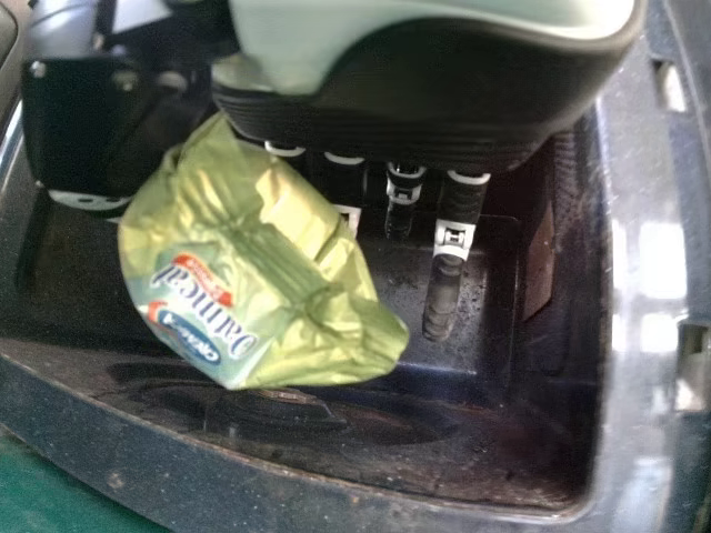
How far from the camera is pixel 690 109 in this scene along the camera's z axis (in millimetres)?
101

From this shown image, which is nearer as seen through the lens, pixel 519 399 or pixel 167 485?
pixel 167 485

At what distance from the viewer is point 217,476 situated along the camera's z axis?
4.11 inches

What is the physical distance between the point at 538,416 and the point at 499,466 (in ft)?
0.200

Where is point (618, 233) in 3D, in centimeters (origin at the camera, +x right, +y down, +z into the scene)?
(6.8, -0.2, 10.0)

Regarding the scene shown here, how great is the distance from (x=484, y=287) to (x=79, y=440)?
34.4 cm

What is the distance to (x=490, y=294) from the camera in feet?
1.228

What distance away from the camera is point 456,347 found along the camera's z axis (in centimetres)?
37.2

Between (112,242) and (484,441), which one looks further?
(112,242)

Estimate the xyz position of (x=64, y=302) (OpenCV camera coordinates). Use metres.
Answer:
(-0.217, 0.044, 0.234)

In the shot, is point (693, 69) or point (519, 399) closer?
point (693, 69)

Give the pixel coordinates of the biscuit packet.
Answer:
[250, 273]

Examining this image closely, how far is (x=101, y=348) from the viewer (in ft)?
0.847

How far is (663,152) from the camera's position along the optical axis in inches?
3.97

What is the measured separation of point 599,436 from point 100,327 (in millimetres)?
323

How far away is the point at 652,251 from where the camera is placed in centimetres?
9.5

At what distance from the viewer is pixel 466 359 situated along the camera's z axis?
14.38 inches

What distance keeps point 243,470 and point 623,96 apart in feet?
0.537
